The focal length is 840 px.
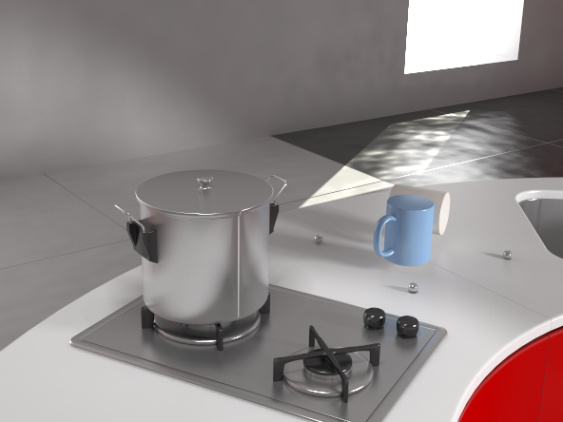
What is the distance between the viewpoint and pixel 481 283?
139 cm

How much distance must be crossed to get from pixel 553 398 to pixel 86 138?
3.83m

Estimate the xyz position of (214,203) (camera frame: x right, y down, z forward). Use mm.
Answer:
(-88, -10, 1131)

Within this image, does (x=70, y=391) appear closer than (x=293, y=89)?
Yes

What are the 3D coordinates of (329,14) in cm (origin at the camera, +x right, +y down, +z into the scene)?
(32, -130, 552)

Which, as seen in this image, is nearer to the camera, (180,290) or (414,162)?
(180,290)

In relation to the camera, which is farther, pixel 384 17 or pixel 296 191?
pixel 384 17

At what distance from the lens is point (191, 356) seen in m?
1.15

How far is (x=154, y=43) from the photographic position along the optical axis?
191 inches

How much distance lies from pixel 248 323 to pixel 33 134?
12.0 ft

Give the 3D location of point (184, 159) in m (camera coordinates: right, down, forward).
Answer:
(-0.57, -0.31, 5.00)

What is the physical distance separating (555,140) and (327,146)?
160cm

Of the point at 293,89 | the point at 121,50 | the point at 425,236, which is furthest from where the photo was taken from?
the point at 293,89

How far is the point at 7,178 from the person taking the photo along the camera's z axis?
15.1 ft

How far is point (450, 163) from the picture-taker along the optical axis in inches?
198

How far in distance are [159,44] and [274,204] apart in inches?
150

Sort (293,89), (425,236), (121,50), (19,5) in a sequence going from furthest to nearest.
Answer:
1. (293,89)
2. (121,50)
3. (19,5)
4. (425,236)

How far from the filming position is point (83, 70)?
15.3ft

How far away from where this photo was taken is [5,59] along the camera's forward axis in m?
4.39

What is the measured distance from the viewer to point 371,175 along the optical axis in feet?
15.7

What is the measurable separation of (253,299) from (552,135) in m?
4.96

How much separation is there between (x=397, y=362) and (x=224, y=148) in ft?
13.6

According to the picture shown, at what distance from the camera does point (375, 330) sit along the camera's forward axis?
4.01 feet
